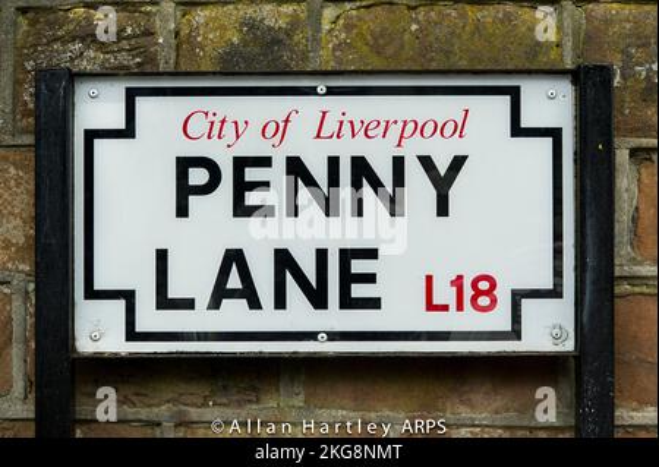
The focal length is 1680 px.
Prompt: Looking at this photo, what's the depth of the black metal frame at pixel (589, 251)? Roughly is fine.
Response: About 8 ft

